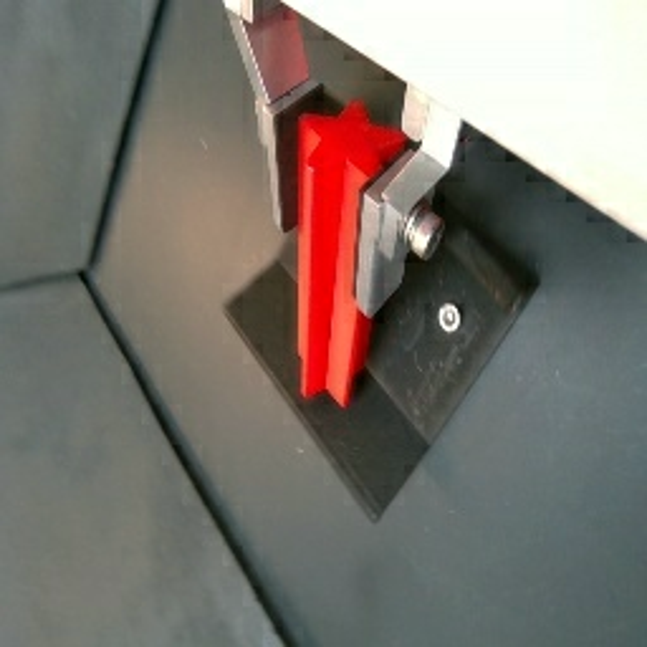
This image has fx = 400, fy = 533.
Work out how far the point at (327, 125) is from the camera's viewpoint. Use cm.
Roughly 13.2 centimetres.
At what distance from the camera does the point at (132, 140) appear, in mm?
318 millimetres from the camera.
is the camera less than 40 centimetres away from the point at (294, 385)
yes
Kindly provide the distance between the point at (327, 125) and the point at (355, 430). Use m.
Around 0.115 metres, point to point.
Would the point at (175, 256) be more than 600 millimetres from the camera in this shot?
no
